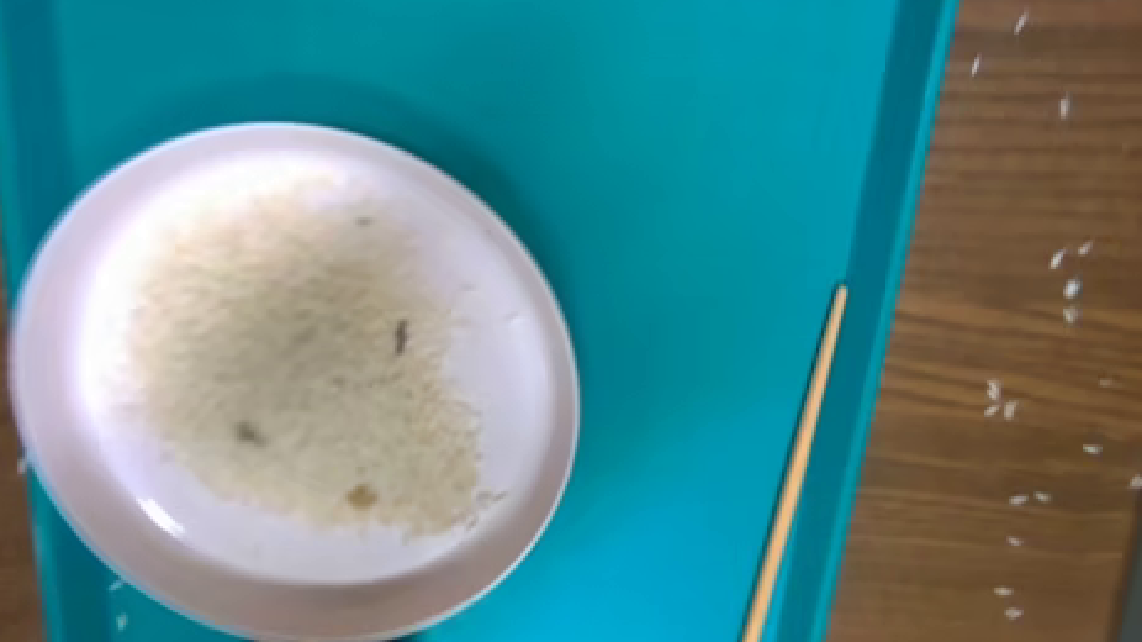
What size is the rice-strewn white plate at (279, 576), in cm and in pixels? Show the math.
Real span ≈ 18.8 cm
Edges: (97, 185), (494, 583)
Apparent span = sqrt((494 - 97)^2 + (583 - 185)^2) = 562 px
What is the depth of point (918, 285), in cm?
31.9
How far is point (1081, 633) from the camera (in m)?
0.39
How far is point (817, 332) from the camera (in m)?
0.32
